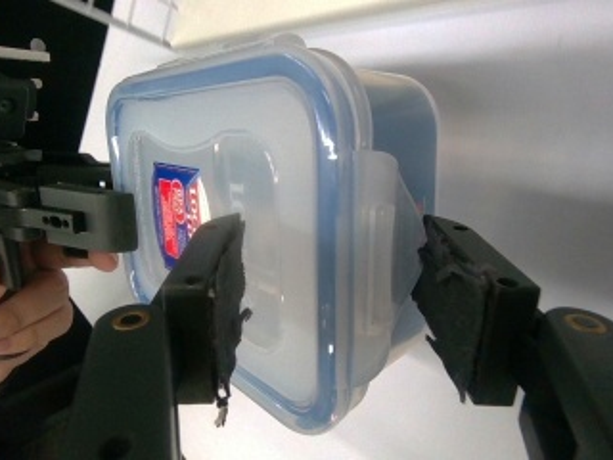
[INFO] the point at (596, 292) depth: 0.115 metres
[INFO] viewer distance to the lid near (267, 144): 0.088 metres
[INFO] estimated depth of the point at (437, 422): 0.141 metres
